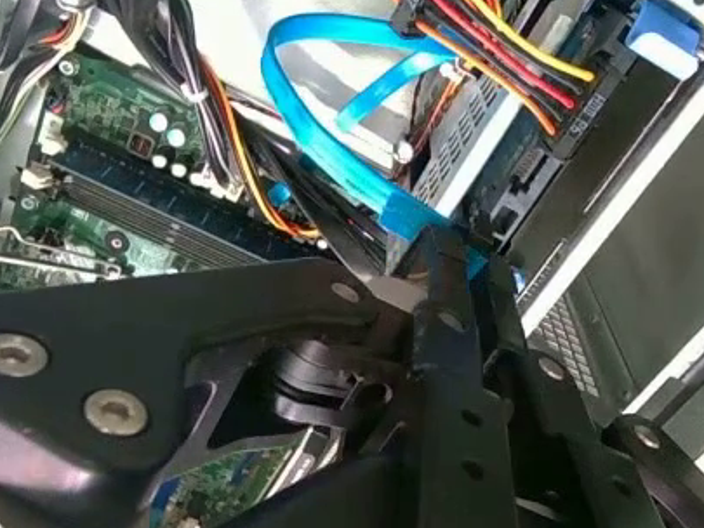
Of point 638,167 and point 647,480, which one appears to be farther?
point 638,167

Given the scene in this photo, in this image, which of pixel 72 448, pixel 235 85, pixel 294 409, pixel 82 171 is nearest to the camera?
pixel 72 448

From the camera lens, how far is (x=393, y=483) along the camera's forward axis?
8.1 cm

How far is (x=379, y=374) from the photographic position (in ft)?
0.349

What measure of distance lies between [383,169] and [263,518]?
27.3 centimetres

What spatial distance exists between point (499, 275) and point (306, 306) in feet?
0.196

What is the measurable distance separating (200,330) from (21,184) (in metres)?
0.294

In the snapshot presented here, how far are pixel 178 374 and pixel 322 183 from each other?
0.687ft

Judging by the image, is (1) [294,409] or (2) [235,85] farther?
(2) [235,85]

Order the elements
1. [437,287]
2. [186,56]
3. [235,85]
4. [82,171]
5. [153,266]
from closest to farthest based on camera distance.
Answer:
[437,287] < [186,56] < [82,171] < [235,85] < [153,266]

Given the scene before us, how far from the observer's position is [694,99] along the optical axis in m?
0.167

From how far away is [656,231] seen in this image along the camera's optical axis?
27.3 centimetres

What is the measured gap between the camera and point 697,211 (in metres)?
0.250

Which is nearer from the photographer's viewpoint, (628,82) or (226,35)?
(628,82)

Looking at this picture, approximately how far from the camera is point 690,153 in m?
0.272

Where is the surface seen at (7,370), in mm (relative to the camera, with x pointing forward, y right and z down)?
(70, -34, 11)

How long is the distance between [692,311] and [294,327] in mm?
178

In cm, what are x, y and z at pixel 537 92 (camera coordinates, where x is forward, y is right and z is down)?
(16.7, 4.5, -4.1)

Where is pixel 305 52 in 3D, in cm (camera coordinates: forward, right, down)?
(32.2, -2.0, -9.5)

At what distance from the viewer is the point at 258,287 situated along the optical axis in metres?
0.102

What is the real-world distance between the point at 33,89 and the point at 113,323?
0.932 feet

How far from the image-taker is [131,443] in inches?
2.67

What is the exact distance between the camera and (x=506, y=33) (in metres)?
0.163
